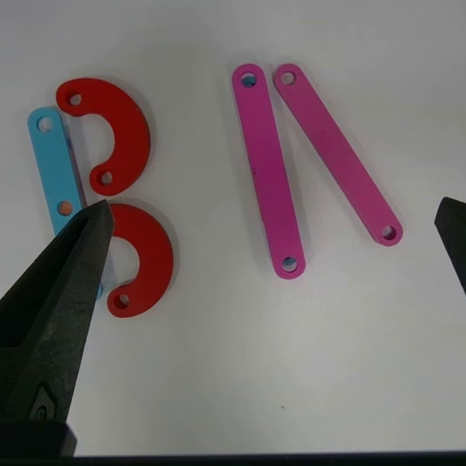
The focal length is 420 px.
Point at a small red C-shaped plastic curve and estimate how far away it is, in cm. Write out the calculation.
Position in the image: (131, 299)
Opposite edges: (139, 314), (142, 210)
Size in the image = √((142 − 139)² + (314 − 210)²) = 104 px
Real size ≈ 6.5 cm
Depth = focal length × real size ÷ size in the image = 420 × 6.5 ÷ 104 = 26.2 cm
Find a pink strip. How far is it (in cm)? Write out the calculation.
Position in the image: (323, 133)
Opposite edges: (280, 66), (394, 243)
Size in the image = √((394 − 280)² + (243 − 66)²) = 211 px
Real size ≈ 13.0 cm
Depth = focal length × real size ÷ size in the image = 420 × 13.0 ÷ 211 = 25.9 cm
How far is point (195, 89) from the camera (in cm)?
25.8
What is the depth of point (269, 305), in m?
0.269
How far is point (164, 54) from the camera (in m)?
0.257
